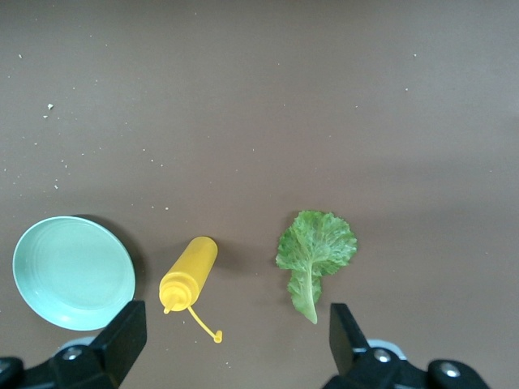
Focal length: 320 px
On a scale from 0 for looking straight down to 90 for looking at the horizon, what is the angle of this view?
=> Roughly 13°.
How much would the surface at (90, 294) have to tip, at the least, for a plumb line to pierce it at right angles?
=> Roughly 1°.
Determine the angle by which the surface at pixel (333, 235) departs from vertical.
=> Roughly 74°.
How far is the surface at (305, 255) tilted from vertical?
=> Roughly 74°.
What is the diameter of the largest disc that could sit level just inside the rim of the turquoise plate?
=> Roughly 181 millimeters.
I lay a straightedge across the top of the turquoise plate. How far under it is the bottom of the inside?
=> Roughly 20 millimeters.
